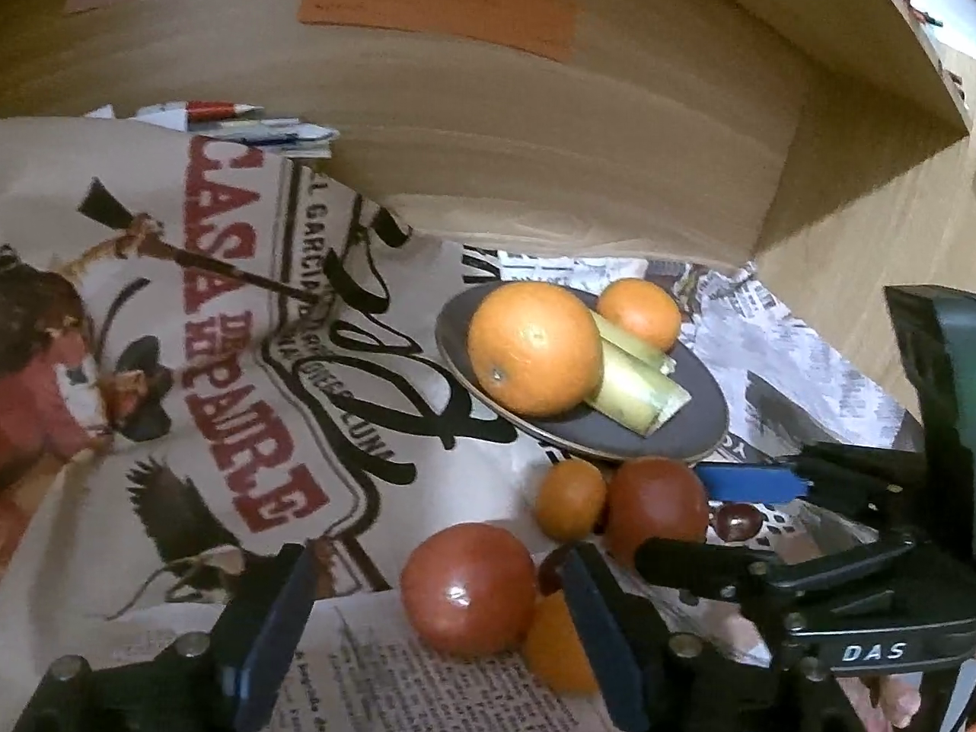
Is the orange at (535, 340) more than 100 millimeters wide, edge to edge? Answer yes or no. no
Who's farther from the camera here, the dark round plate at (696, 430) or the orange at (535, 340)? the dark round plate
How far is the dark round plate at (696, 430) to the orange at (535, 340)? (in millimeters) 132 millimeters
